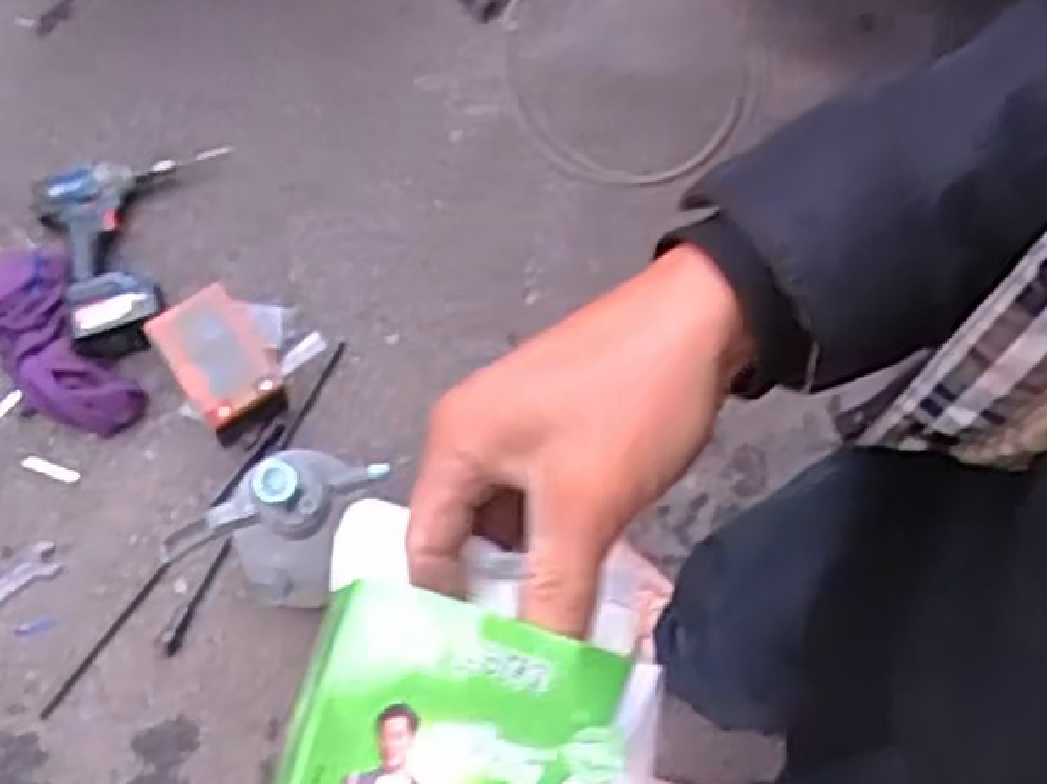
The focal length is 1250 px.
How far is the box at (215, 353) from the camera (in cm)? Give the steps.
Endpoints: (193, 294), (267, 421)
Physical size ≈ 17.4 cm
Apparent size = √((267 - 193)² + (421 - 294)²) = 147 px
Depth = focal length · physical size / apparent size = 1250 · 17.4 / 147 = 148.0 cm
